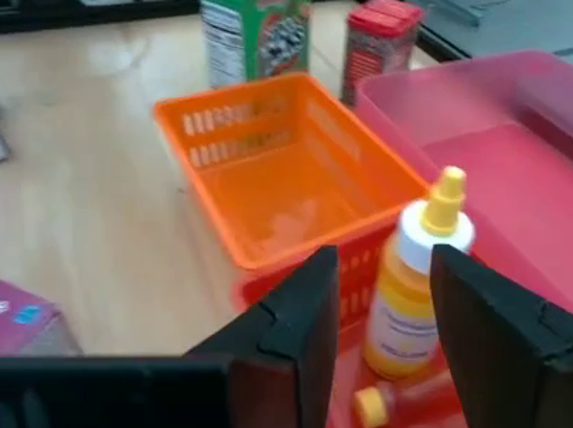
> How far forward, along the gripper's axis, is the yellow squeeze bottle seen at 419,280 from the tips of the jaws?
Roughly 5.0cm
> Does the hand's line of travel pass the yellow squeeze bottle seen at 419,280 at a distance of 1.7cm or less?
No
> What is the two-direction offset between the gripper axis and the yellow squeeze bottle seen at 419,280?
1.9cm right / 3.7cm down
